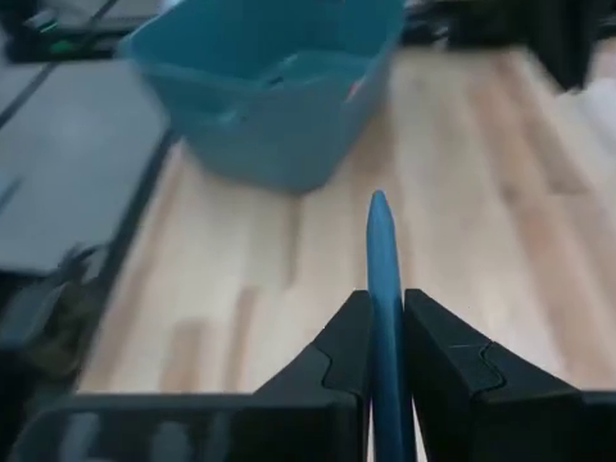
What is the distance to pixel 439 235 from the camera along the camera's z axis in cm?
34.3

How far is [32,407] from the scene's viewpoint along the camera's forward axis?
27.7 centimetres

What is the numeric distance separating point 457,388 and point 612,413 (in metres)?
0.033

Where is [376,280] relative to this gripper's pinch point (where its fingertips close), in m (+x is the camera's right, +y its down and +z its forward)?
(-0.003, -0.006, 0.001)

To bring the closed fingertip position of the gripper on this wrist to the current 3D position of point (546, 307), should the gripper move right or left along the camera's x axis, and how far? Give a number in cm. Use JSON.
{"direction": "right", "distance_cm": 15.3}

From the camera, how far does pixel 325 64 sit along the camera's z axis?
530 mm

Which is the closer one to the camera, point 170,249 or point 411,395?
point 411,395

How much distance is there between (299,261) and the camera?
0.341 m

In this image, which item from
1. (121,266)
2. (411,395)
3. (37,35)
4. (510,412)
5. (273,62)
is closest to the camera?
(510,412)

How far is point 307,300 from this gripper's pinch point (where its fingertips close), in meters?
0.211

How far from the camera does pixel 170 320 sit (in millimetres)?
317

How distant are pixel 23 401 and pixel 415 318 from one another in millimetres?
292

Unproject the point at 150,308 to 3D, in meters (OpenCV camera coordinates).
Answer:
(-0.118, 0.059, 0.326)

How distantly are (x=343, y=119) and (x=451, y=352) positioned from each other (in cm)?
31.4

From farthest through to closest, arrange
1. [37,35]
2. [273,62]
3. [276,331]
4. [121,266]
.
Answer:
[37,35] > [273,62] > [121,266] > [276,331]

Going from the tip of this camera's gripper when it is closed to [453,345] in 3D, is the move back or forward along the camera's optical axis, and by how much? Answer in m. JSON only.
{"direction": "back", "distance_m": 0.036}

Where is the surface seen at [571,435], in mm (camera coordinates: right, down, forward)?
(25, 19, 36)

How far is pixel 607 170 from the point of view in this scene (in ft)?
1.230

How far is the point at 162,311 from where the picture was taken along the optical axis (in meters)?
0.323

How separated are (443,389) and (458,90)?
1.590 feet

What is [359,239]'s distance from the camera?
350mm

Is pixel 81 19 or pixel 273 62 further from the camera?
pixel 81 19

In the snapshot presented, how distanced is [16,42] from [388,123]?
52.4cm

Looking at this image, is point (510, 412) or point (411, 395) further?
point (411, 395)

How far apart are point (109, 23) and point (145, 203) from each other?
0.371 m

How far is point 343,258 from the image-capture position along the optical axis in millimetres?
338

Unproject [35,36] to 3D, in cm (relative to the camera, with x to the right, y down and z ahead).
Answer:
(-37.5, -26.9, 61.2)
